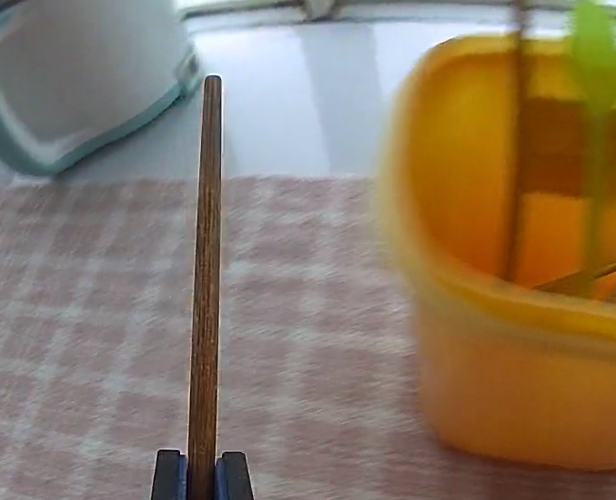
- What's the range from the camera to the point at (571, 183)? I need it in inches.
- 8.7 inches.
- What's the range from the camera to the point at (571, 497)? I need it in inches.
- 8.4 inches.
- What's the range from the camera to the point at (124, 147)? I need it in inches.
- 16.0 inches.
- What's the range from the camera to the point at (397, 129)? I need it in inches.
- 6.4 inches.
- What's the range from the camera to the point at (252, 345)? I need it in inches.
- 11.2 inches.
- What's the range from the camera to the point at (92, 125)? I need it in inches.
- 15.1 inches.
